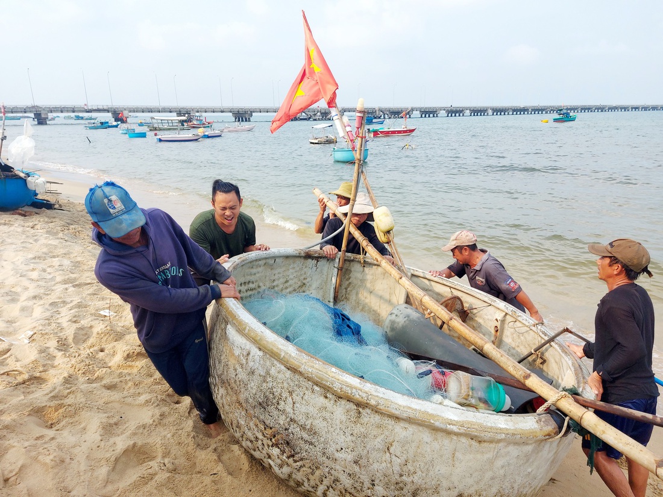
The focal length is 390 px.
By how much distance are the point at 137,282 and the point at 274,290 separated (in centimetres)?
176

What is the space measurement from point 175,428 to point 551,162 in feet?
80.5

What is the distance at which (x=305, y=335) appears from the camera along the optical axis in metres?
2.76

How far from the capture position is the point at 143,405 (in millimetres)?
2861

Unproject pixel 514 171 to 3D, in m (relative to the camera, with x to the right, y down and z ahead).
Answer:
(9.11, -3.81, 19.30)

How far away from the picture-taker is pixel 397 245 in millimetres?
9352

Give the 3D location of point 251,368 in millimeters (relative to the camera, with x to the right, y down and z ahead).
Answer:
(-431, 646, 2076)

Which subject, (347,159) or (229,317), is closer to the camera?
(229,317)

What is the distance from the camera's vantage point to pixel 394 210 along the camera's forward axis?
12797mm

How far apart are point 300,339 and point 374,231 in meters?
2.08

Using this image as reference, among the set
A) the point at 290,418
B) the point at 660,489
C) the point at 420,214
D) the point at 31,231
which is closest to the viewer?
the point at 290,418

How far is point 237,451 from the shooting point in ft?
8.41

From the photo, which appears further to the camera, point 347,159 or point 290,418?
point 347,159

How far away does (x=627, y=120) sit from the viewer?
76.3 metres

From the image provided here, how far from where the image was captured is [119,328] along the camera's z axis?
388 cm

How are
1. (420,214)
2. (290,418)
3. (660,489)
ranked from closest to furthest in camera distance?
(290,418) < (660,489) < (420,214)

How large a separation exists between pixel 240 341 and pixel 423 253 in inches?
284

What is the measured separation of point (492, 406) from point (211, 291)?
1.80m

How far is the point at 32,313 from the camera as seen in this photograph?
12.6 ft

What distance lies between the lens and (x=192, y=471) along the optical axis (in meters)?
2.37

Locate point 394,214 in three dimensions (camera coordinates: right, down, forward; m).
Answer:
(2.01, -1.09, 12.35)

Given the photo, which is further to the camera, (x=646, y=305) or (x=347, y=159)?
(x=347, y=159)

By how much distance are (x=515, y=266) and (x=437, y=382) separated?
21.5 feet
